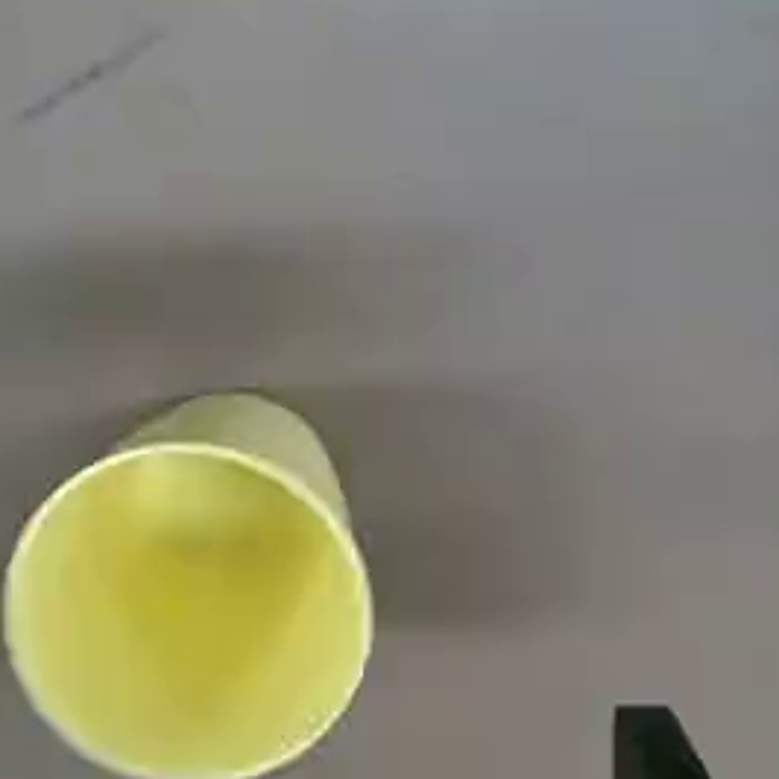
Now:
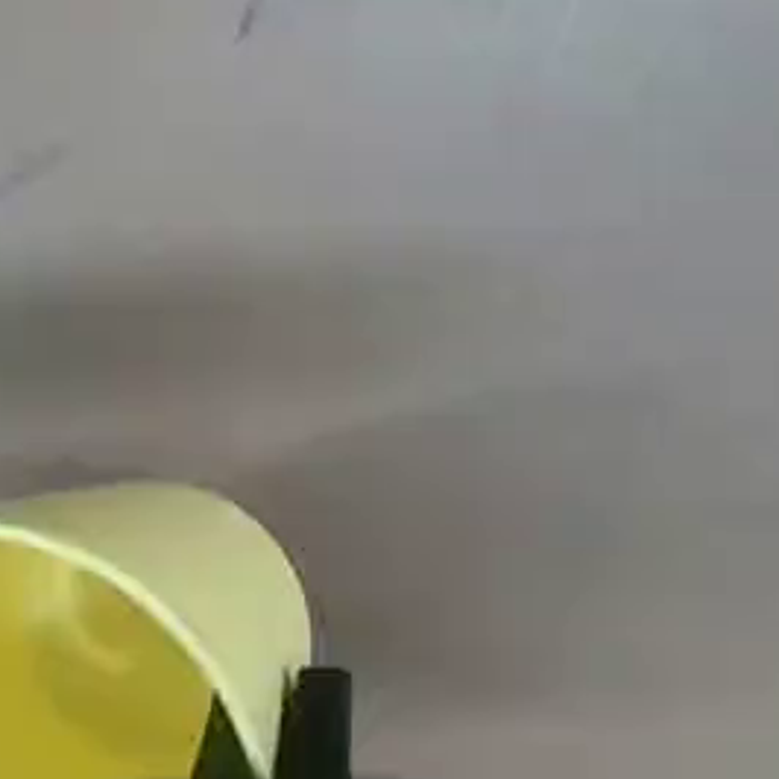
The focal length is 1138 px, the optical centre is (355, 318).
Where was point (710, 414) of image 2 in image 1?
[686, 269]
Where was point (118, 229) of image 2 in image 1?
[206, 105]
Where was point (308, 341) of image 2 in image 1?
[359, 201]
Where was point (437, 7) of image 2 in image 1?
out of view
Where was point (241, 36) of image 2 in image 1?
out of view
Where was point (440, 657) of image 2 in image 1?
[460, 466]
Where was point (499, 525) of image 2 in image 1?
[511, 358]
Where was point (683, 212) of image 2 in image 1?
[669, 101]
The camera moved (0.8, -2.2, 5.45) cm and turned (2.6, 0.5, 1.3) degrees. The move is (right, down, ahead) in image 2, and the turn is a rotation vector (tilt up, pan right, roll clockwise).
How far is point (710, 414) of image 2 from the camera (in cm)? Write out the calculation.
Same point in image 1: (686, 269)
Lens distortion: small
Without the rotation = (686, 269) rotated by (-2.6, -0.5, -1.3) degrees = (674, 313)
Shift in y = 313 − 414 = -101 px
Pixels from centre = 313 − 318 = -5 px
Depth = (focal length × move down − pixels from centre × move ahead) ÷ shift = (1138 × (-2.2) − (-5) × 5.45) ÷ (-101) = (-2503.6 − (-27.25)) ÷ (-101) = -2476.35 ÷ (-101) = 24.5 cm
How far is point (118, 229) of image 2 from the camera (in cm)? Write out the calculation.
Same point in image 1: (206, 105)
Lens distortion: small
Without the rotation = (206, 105) rotated by (-2.6, -0.5, -1.3) degrees = (193, 161)
Shift in x = 193 − 118 = 75 px
Pixels from centre = 193 − 355 = -162 px
Depth = (focal length × move right − pixels from centre × move ahead) ÷ shift = (1138 × 0.8 − (-162) × 5.45) ÷ 75 = (910.4 − (-882.9)) ÷ 75 = 1793.3 ÷ 75 = 23.9 cm
